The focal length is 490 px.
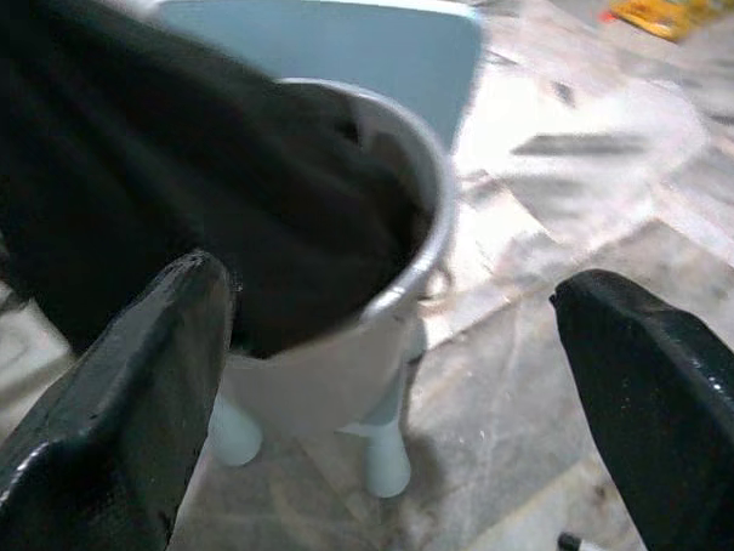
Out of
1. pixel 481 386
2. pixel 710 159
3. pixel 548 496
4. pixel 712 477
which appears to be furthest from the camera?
pixel 710 159

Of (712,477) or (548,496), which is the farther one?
(548,496)

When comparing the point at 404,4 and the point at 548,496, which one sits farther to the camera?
the point at 548,496

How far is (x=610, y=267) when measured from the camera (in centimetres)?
105.9

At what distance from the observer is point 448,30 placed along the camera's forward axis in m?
0.496

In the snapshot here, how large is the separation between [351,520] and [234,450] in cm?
22.5

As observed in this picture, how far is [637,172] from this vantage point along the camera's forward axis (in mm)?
1212

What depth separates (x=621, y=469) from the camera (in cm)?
8.0

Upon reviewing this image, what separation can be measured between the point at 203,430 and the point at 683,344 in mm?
75

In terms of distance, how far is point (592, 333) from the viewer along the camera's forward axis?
8.7cm

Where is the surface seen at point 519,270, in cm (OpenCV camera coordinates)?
(33.0, -1.1, 106.4)

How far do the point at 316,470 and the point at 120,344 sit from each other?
854mm

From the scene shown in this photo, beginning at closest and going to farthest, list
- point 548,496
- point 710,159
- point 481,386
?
point 548,496, point 481,386, point 710,159

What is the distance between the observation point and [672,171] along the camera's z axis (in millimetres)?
1210

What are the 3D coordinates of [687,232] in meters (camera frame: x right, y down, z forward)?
(0.719, -0.097, 1.103)

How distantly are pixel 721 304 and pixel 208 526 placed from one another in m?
1.062

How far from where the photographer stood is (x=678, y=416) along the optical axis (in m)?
0.066

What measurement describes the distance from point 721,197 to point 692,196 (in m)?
0.064

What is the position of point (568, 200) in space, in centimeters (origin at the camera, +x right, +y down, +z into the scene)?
(48.0, -17.7, 117.1)

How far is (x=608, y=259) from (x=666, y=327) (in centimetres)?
111.1

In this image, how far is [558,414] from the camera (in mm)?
883

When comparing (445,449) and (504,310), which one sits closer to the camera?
(445,449)

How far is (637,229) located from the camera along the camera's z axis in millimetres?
1113
